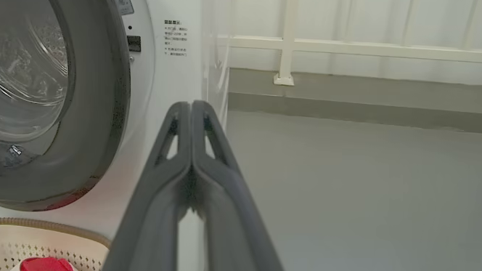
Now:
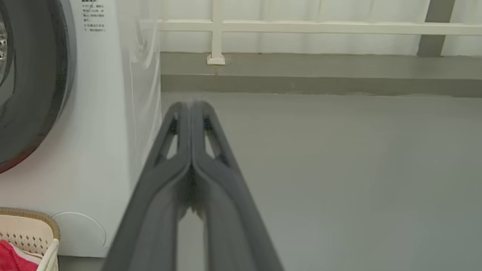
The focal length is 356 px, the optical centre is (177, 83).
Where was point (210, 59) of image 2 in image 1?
[277, 78]
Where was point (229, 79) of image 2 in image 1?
[297, 102]
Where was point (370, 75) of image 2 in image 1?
[461, 108]
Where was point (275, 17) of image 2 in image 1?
[351, 38]
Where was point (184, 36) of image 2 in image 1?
[250, 53]
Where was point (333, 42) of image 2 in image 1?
[416, 68]
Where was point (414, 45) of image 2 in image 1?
out of view
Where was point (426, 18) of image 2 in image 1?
out of view
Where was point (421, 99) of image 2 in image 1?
out of view
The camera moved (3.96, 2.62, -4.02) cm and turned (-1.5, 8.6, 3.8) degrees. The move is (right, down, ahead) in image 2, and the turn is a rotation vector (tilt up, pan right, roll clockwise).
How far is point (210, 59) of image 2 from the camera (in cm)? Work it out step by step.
In image 1: (277, 78)
Lens distortion: small
Without the rotation = (277, 78) rotated by (1.5, -8.6, -3.8) degrees = (221, 64)
Disparity in x = 221 − 210 = 11 px
Pixels from centre = 221 − 177 = 44 px
Depth = (focal length × move right − pixels from centre × move ahead) ÷ disparity = (356 × 3.96 − 44 × (-4.02)) ÷ 11 = (1409.76 − (-176.88)) ÷ 11 = 1586.64 ÷ 11 = 144.2 cm
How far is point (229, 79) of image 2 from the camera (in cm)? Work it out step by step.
In image 1: (297, 102)
Lens distortion: small
Without the rotation = (297, 102) rotated by (1.5, -8.6, -3.8) degrees = (241, 86)
Disparity in x = 241 − 229 = 12 px
Pixels from centre = 241 − 177 = 64 px
Depth = (focal length × move right − pixels from centre × move ahead) ÷ disparity = (356 × 3.96 − 64 × (-4.02)) ÷ 12 = (1409.76 − (-257.28)) ÷ 12 = 1667.04 ÷ 12 = 138.9 cm
